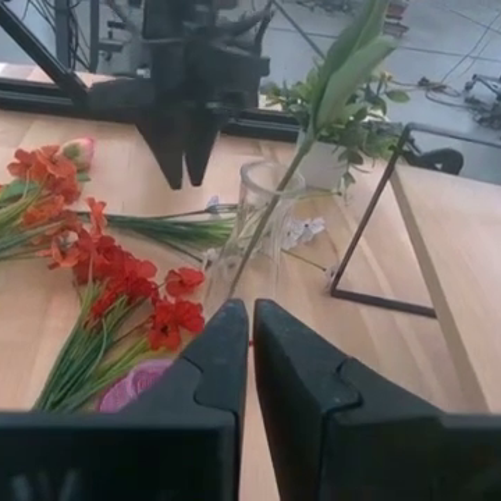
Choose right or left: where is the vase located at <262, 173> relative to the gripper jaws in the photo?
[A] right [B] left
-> [A] right
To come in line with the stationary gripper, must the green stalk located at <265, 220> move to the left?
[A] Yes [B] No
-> [A] Yes
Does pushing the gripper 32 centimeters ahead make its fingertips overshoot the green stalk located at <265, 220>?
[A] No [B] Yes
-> [B] Yes
